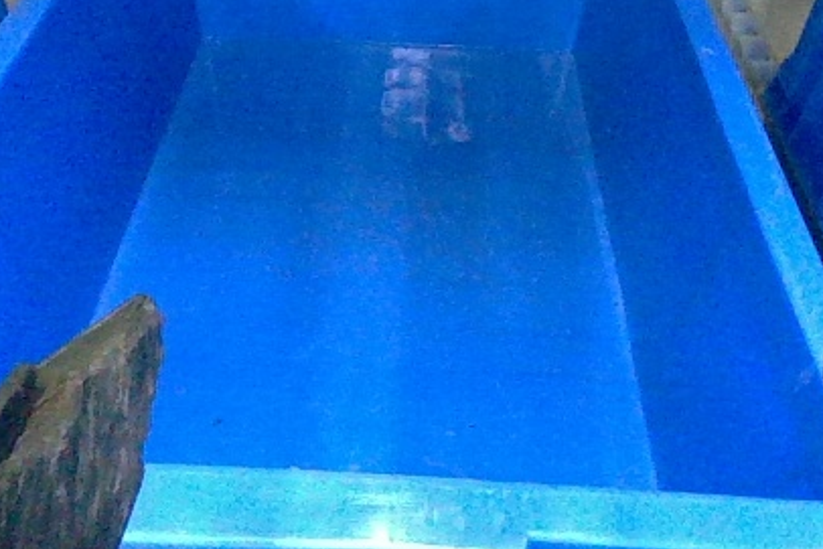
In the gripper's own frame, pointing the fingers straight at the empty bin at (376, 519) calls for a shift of 0.02 meters left and 0.11 meters down.
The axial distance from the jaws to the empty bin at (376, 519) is 0.05 meters.
